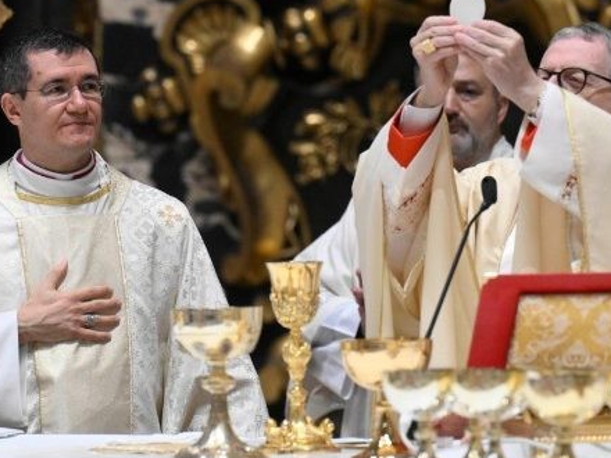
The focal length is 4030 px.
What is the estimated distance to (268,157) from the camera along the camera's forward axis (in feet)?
47.6

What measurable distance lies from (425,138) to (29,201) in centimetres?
211

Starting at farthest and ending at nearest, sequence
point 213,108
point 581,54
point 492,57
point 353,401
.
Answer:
1. point 213,108
2. point 353,401
3. point 581,54
4. point 492,57

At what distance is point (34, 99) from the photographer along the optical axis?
9693mm

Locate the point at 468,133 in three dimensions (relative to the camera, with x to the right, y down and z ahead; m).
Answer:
(0.45, -0.26, 11.16)

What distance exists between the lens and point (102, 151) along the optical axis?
14319 mm

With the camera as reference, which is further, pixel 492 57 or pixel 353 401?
pixel 353 401

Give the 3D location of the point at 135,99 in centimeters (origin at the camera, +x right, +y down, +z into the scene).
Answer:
(-60, -46, 1432)

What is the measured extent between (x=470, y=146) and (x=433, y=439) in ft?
18.1

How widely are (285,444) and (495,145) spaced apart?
4.68 meters

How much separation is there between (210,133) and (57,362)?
4.98 meters

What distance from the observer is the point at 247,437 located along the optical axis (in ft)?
28.9

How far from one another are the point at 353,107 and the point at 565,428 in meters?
9.23

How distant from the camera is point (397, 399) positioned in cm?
542

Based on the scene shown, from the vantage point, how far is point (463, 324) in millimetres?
7978

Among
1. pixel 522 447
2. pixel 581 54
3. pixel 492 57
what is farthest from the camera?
pixel 581 54

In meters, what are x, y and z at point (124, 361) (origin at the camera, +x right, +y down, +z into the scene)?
(-0.43, 0.31, 9.50)

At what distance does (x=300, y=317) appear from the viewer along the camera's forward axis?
6.72 metres

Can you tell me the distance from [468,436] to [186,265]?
400 cm

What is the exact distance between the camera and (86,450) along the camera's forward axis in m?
6.83

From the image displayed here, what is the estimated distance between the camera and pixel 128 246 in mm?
9813

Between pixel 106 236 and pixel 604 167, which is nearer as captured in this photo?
pixel 604 167
